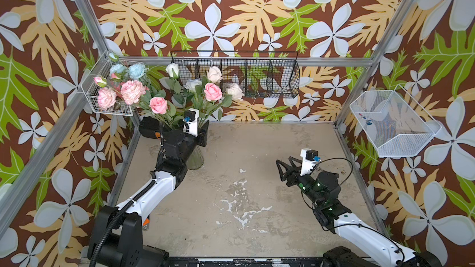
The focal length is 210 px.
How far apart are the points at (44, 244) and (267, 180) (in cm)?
82.8
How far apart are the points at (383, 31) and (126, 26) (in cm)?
105.9
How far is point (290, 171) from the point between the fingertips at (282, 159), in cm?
9.9
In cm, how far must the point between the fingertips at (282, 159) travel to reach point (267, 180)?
22.2
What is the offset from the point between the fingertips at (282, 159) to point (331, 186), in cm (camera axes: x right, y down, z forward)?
8.8, 6.4, -19.8
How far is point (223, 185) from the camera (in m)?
0.979
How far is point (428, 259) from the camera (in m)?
0.425
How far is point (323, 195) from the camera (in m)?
0.633
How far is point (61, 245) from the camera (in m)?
0.683
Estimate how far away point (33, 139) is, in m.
0.583
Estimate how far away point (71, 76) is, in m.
0.731
